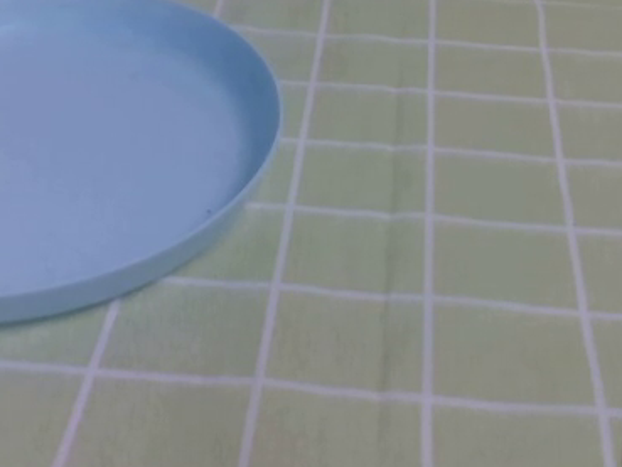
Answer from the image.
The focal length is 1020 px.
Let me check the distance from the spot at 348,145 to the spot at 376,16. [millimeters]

~102 mm.

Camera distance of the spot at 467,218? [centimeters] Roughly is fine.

~36 cm.

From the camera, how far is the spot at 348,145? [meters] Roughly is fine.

~0.39 m.

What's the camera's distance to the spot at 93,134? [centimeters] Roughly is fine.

~39 cm.

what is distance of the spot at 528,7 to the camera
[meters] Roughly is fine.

~0.47 m.

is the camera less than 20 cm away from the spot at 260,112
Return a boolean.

False

